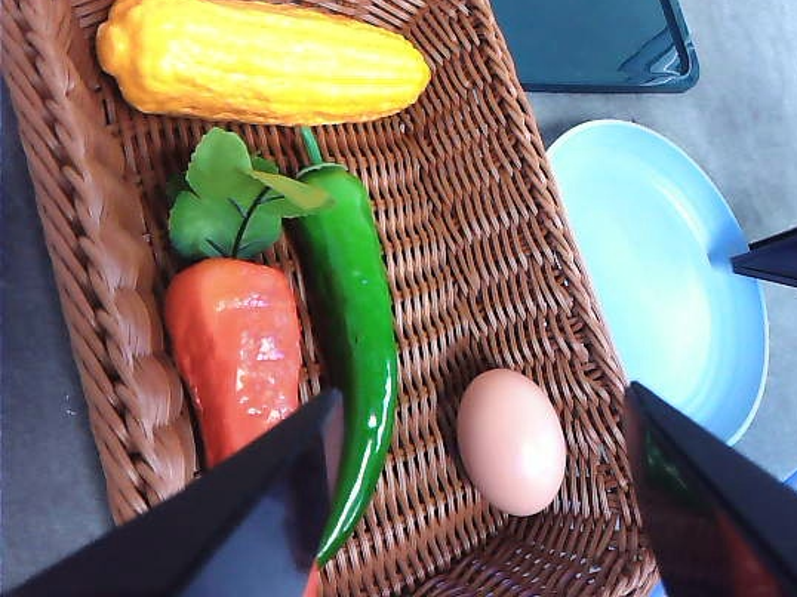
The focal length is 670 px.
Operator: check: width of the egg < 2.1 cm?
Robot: No
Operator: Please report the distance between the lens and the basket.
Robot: 31.8 cm
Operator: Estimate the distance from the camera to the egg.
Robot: 27.4 cm
